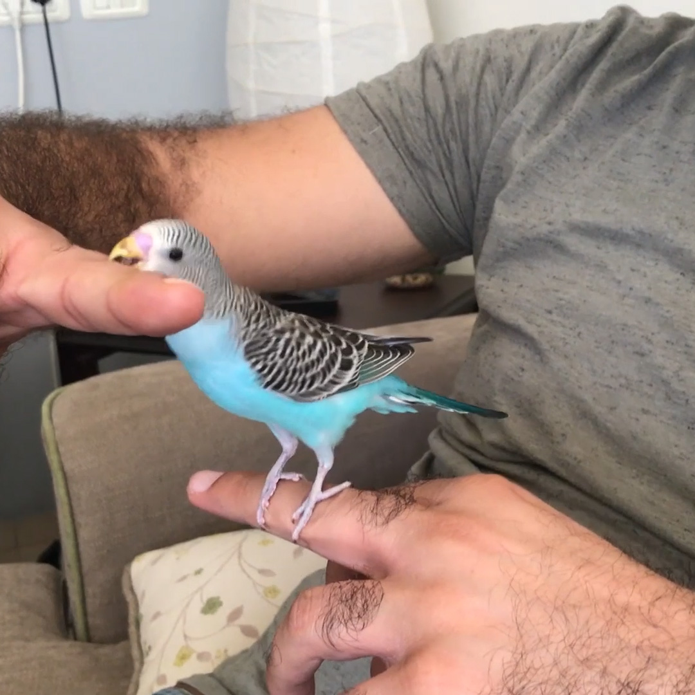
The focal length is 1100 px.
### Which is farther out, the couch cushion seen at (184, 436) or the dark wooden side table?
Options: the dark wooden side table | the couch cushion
the dark wooden side table

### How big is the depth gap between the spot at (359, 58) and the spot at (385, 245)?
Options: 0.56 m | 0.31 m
0.31 m

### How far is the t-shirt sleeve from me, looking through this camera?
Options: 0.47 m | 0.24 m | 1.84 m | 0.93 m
0.93 m

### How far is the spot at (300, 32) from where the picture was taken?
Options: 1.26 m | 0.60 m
1.26 m

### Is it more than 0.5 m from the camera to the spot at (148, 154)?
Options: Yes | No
Yes

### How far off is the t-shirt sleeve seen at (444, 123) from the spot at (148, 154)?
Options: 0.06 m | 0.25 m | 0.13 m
0.25 m

